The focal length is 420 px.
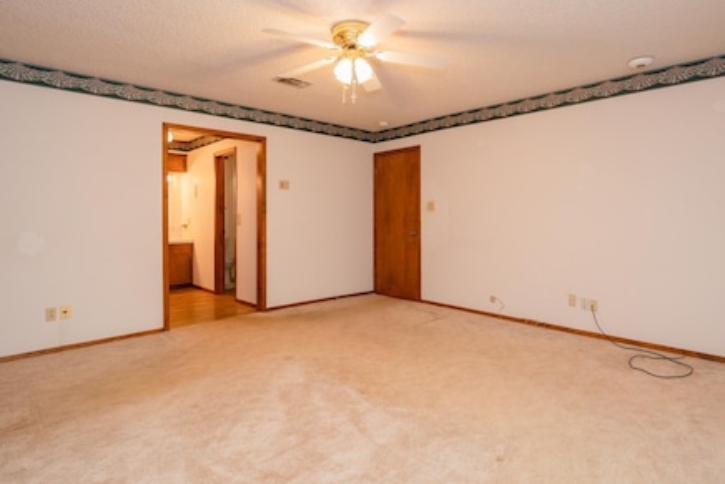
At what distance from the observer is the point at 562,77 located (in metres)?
3.81

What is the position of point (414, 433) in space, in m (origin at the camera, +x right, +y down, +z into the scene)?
(0.30, 1.06, 2.44)

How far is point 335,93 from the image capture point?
4.46 m

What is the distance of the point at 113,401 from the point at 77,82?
292 centimetres

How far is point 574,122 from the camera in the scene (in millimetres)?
4167

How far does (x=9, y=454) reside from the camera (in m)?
2.37

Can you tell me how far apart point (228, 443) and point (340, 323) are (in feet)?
8.20

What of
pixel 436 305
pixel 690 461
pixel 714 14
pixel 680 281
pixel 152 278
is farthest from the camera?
pixel 436 305

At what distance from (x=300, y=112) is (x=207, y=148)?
95.9 inches

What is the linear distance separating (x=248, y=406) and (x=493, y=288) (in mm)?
3231

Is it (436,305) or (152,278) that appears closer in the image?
(152,278)

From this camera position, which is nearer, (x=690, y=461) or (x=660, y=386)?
(x=690, y=461)

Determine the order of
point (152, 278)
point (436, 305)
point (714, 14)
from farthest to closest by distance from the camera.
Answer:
point (436, 305)
point (152, 278)
point (714, 14)

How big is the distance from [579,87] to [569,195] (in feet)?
3.63

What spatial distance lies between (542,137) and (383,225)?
9.01 ft

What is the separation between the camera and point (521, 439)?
2326mm

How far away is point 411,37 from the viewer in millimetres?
2951

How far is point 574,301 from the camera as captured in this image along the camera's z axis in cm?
429

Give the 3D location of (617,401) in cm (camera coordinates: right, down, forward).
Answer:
(167, 104, 273)

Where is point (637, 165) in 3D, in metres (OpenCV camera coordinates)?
(2.58, -0.72, 3.76)

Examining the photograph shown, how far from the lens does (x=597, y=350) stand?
376cm

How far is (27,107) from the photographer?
382 centimetres

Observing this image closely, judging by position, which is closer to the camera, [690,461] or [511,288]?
[690,461]
